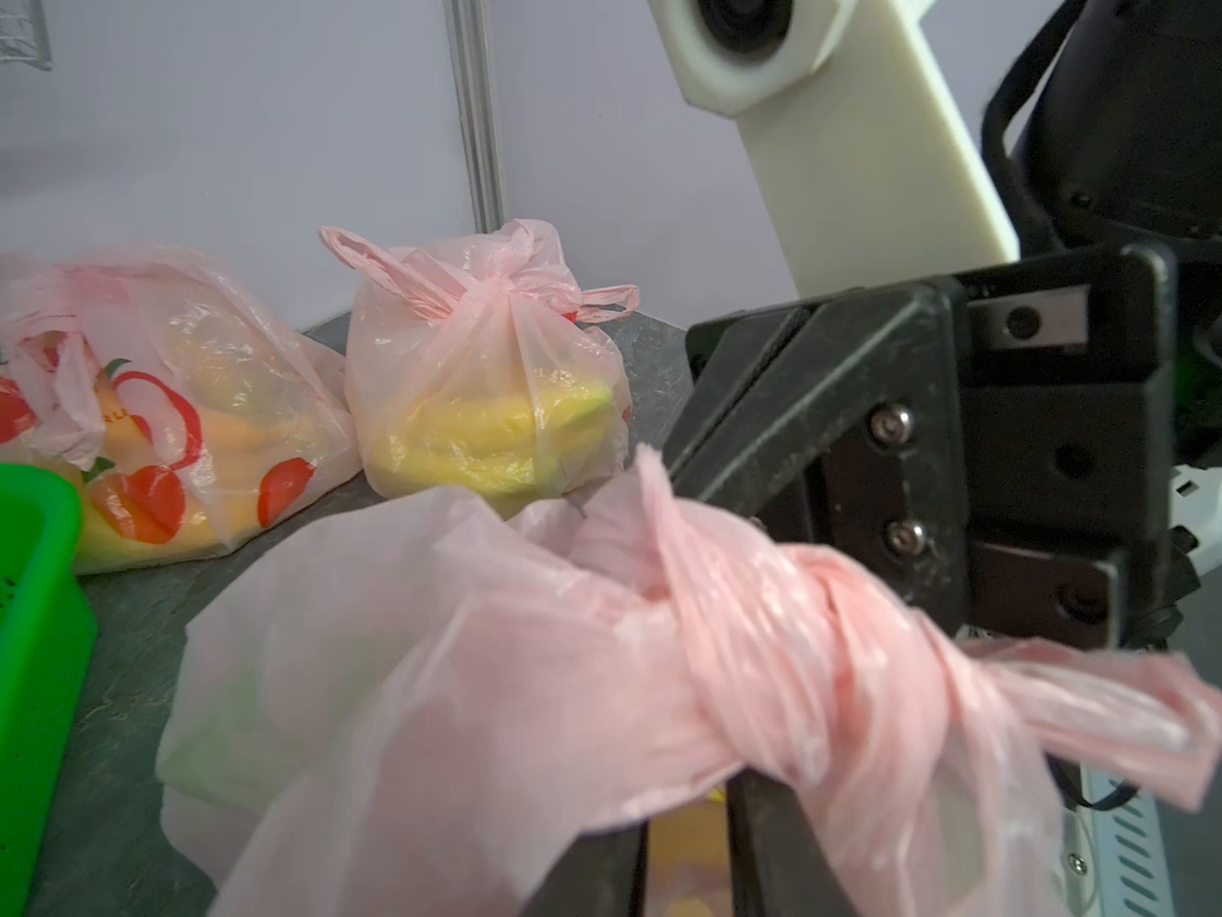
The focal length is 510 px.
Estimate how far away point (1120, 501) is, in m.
0.081
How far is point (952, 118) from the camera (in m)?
0.086
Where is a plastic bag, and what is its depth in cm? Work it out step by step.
Location: (489, 393)
Edges: (347, 374), (621, 362)
Size in the image = √((621 − 347)² + (374 − 362)²) = 274 px
Real size ≈ 20.1 cm
Depth = focal length × real size / size in the image = 510 × 20.1 / 274 = 37.4 cm
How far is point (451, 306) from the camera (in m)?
0.367
